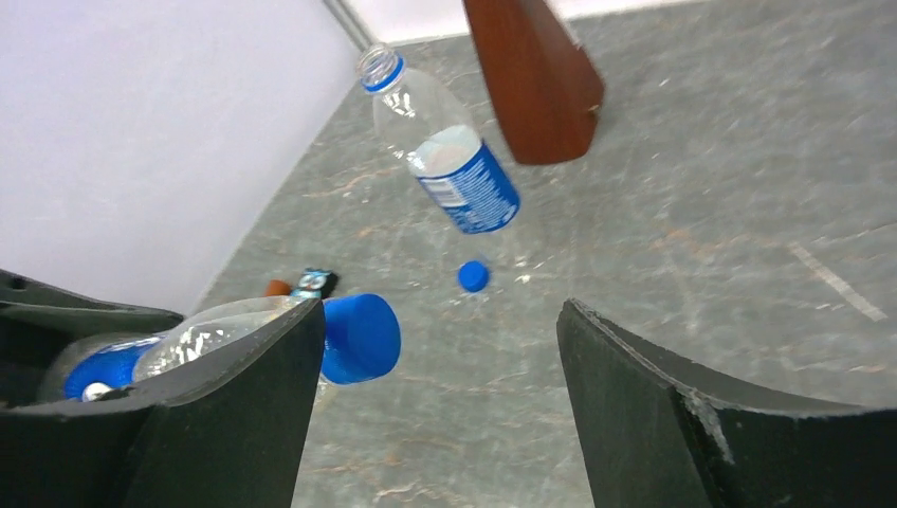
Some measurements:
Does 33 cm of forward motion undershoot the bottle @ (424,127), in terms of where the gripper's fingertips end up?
no
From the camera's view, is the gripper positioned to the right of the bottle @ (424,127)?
yes
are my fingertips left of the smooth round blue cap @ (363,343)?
no
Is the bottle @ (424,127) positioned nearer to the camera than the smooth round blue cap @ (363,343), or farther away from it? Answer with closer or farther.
farther
